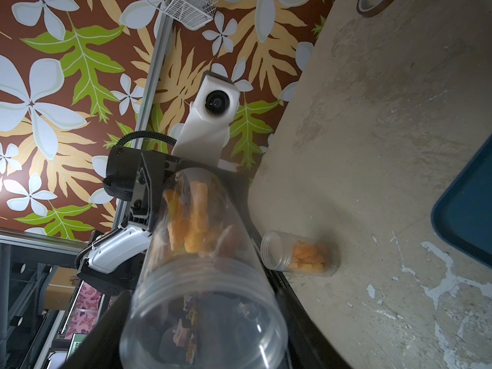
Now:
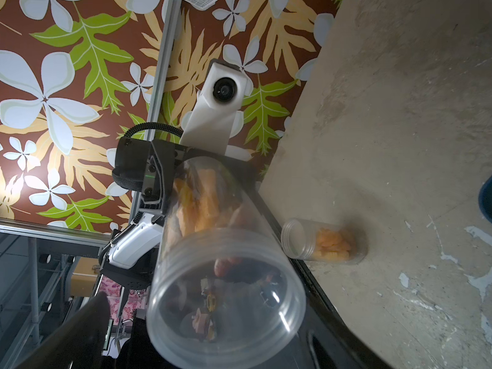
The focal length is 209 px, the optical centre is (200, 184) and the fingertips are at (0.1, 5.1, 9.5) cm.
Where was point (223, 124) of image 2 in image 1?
[216, 137]
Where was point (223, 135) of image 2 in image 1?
[215, 148]
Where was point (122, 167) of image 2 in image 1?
[114, 177]
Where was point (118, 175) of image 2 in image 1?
[109, 185]
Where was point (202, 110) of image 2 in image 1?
[195, 122]
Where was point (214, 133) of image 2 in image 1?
[207, 146]
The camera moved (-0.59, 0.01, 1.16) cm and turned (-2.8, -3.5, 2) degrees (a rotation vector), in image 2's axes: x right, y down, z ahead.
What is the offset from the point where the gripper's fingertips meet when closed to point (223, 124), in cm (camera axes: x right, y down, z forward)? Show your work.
In image 1: (216, 137)
Lens distortion: small
With the camera's turn undone = (216, 137) rotated by (2.8, 3.5, -2) degrees = (227, 125)
Parallax in x = 227 - 223 = 4 px, too small to triangulate
Depth by eye ≈ 20.4 cm
Right of the camera ≈ 2.3 cm
Down from the camera ≈ -5.4 cm
From the fingertips = (right, down, depth) - fingertips = (2.3, -5.4, 20.4) - (0.1, 5.1, 9.5) = (2.2, -10.5, 10.9) cm
Between the fingers? no
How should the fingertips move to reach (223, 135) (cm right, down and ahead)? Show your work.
In image 1: (215, 148)
Lens distortion: small
With the camera's turn undone = (215, 148) rotated by (2.8, 3.5, -2) degrees = (227, 136)
Parallax in x = 227 - 223 = 4 px, too small to triangulate
Depth by eye ≈ 21.0 cm
Right of the camera ≈ 2.3 cm
Down from the camera ≈ -4.6 cm
From the fingertips = (right, down, depth) - fingertips = (2.3, -4.6, 21.0) - (0.1, 5.1, 9.5) = (2.2, -9.7, 11.5) cm
Between the fingers? no
